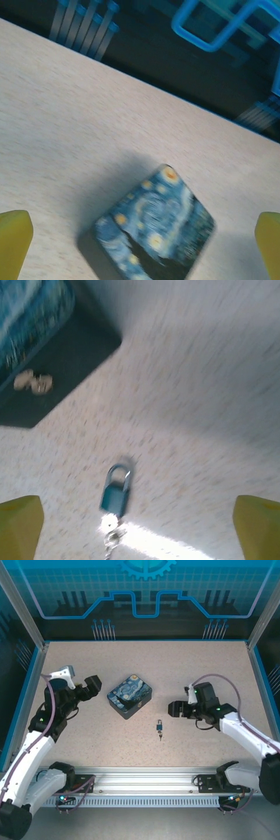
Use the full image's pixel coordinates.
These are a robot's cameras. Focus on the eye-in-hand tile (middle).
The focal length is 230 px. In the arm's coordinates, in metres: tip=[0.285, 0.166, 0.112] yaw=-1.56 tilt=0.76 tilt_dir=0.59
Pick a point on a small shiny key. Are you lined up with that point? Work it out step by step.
Small shiny key: at (111, 529)
Where the gripper would land if lowered straight down: (197, 482)
Gap right in the image ≈ -0.085 m
Gap up in the image ≈ -0.048 m
Image right, in the arm's axes = (cos(yaw), sin(yaw)) = (cos(-1.56), sin(-1.56)) = (0.011, -1.000)
Image up, in the arm's axes = (-sin(yaw), cos(yaw)) = (1.000, 0.011)
Move = gap right · image right + gap up · image up = -0.085 · (0.011, -1.000) + (-0.048) · (1.000, 0.011) = (-0.049, 0.084) m
Target = tip + move = (0.285, 0.166) + (-0.049, 0.084) = (0.236, 0.250) m
Distance to move = √((-0.049)² + 0.084²) = 0.097 m
Lined up (within 0.02 m)? 0.097 ≥ 0.02, so no
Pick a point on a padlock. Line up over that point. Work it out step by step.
Padlock: at (115, 491)
Where the gripper would land if lowered straight down: (197, 482)
Gap right in the image ≈ -0.074 m
Gap up in the image ≈ -0.010 m
Image right, in the arm's axes = (cos(yaw), sin(yaw)) = (cos(-1.56), sin(-1.56)) = (0.011, -1.000)
Image up, in the arm's axes = (-sin(yaw), cos(yaw)) = (1.000, 0.011)
Move = gap right · image right + gap up · image up = -0.074 · (0.011, -1.000) + (-0.010) · (1.000, 0.011) = (-0.011, 0.074) m
Target = tip + move = (0.285, 0.166) + (-0.011, 0.074) = (0.274, 0.240) m
Distance to move = √((-0.011)² + 0.074²) = 0.075 m
Already lined up (within 0.02 m)? 0.075 ≥ 0.02, so no
